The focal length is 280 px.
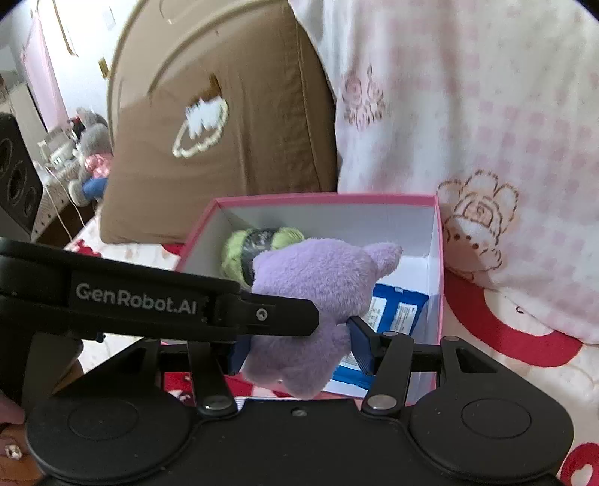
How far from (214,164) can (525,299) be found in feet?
1.501

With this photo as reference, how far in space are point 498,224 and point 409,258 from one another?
0.135 meters

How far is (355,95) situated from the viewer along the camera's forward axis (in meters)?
0.267

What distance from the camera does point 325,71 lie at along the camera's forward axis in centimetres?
30.8

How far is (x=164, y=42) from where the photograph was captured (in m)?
0.415

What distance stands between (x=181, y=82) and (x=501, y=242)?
0.571 metres

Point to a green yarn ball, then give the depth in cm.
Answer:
(236, 251), 35.0 cm

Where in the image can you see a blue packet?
[397, 310]

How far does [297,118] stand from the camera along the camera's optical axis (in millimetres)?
322

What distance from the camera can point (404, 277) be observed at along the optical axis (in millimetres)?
335

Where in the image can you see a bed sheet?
(517,359)

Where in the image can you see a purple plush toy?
[318, 295]

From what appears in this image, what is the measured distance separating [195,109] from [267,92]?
0.148m

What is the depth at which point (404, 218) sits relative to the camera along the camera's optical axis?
297 mm

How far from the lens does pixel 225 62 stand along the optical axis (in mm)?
323

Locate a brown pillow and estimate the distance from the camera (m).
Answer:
(225, 135), 0.357 m

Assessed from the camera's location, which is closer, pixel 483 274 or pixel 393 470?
pixel 393 470

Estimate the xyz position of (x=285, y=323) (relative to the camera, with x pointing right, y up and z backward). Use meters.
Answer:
(-0.005, -0.024, -0.103)

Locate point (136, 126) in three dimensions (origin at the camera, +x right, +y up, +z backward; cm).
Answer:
(-38.2, 31.2, -52.2)

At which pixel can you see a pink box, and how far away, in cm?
[438,299], 20.8 cm

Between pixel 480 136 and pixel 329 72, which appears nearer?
pixel 480 136

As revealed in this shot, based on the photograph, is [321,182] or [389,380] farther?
[321,182]

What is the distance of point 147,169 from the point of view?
1.563 feet
